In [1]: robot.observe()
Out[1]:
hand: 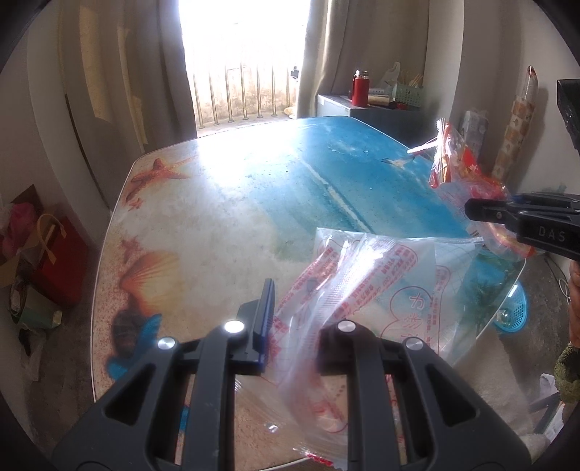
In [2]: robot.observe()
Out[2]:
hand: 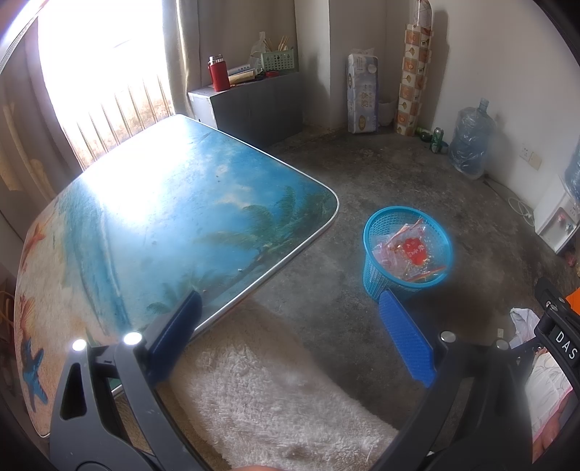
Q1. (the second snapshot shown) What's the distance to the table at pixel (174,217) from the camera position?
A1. 24.0 centimetres, roughly.

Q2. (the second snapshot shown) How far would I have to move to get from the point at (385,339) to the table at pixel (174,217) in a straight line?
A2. That's roughly 61.2 centimetres.

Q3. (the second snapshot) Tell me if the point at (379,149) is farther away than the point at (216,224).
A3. Yes

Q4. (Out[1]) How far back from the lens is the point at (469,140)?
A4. Estimated at 97.0 centimetres.

